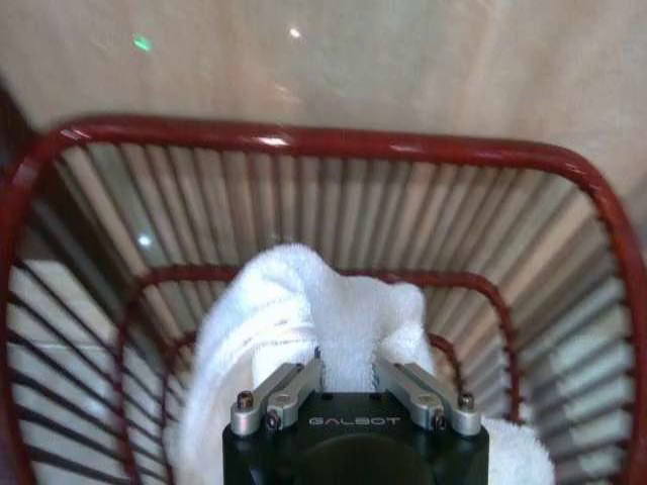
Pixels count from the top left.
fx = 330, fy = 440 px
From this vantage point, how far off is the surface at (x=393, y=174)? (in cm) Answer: About 29.5 cm
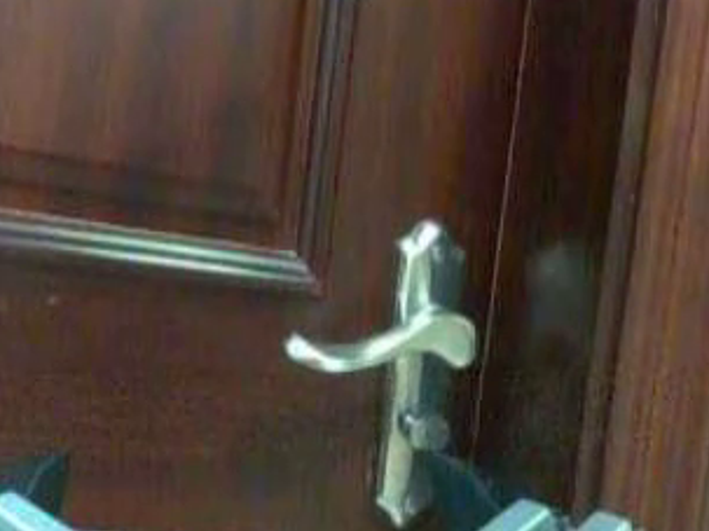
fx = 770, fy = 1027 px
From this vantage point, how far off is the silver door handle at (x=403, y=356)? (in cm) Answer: About 51.7 cm
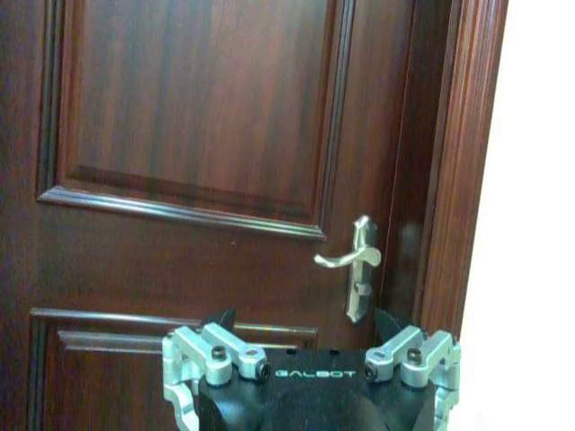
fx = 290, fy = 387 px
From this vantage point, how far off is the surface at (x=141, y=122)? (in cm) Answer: About 47.7 cm
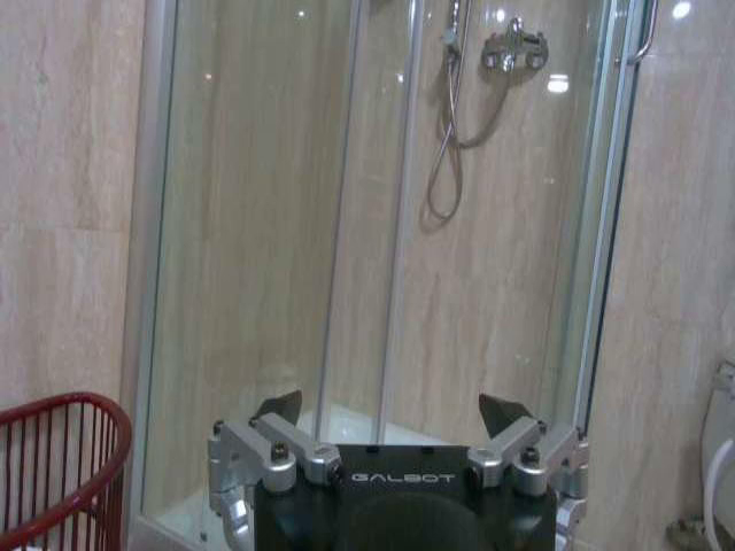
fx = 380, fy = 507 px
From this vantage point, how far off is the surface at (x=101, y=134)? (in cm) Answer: About 63.8 cm
